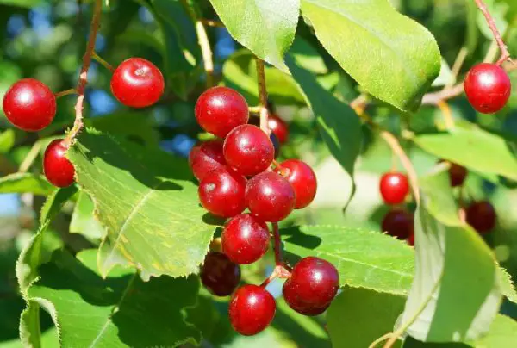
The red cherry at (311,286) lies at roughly 9.0in from the camera.
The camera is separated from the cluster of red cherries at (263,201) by 9.0in.
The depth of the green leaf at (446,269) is 8.0in.
